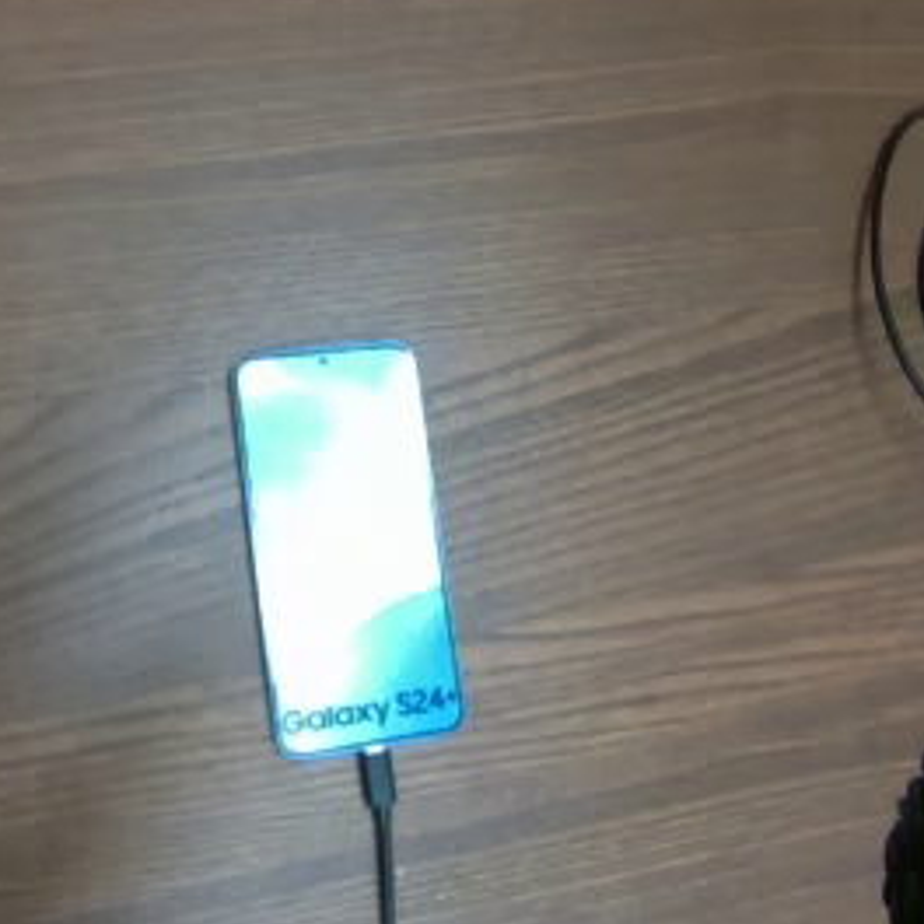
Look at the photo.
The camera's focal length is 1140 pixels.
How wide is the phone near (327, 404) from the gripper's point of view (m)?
Roughly 0.074 m.
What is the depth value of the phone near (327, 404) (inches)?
Roughly 18.2 in.
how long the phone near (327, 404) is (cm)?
Roughly 15.8 cm.
